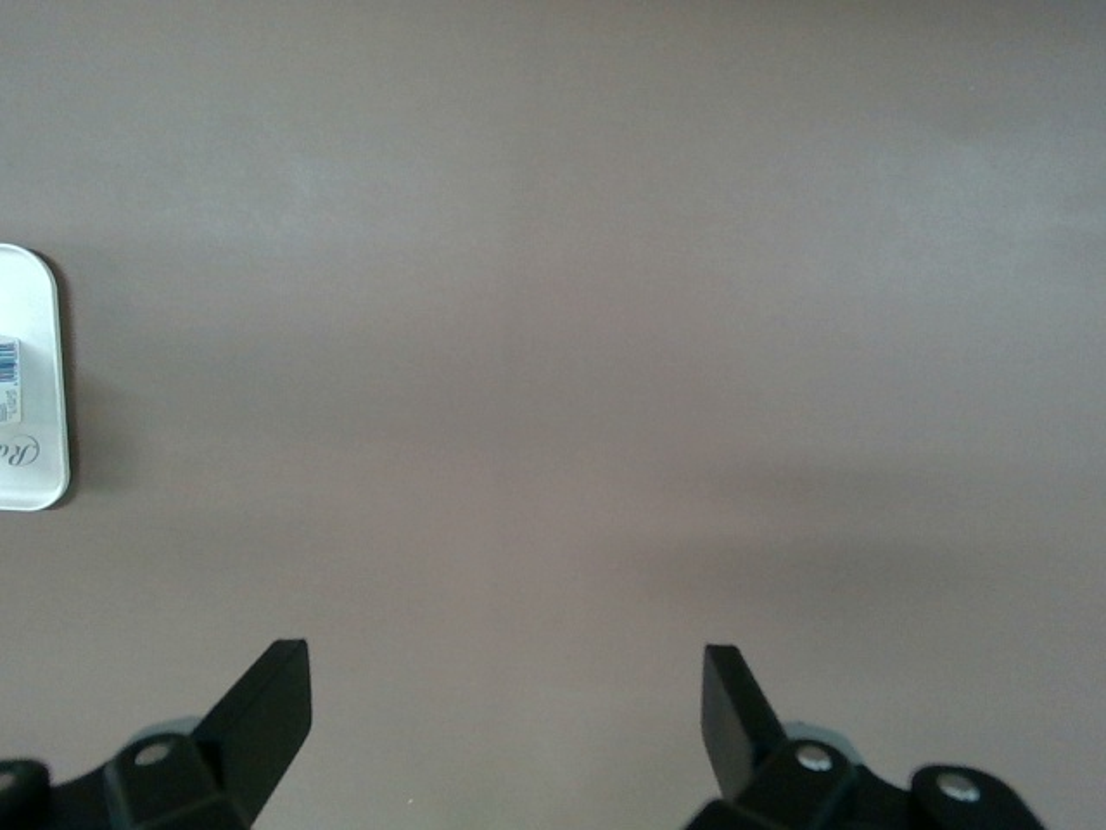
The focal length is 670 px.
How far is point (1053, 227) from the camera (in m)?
0.53
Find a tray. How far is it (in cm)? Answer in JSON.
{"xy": [38, 396], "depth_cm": 54.5}
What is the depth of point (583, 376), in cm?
55.0
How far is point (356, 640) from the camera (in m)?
0.59
